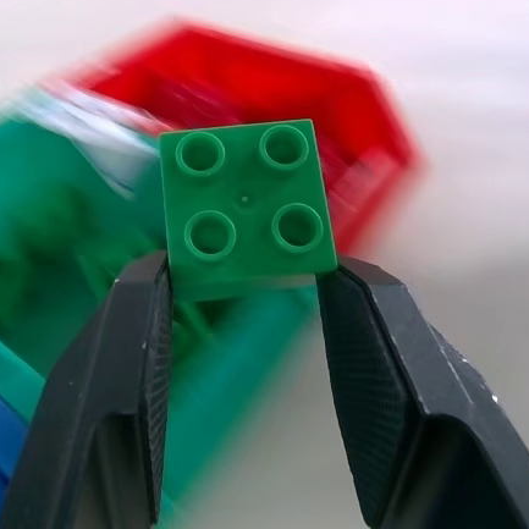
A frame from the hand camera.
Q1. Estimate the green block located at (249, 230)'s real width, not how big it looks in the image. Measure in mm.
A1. About 32 mm.

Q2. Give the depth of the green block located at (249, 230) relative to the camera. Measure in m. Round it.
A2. Maybe 0.09 m.

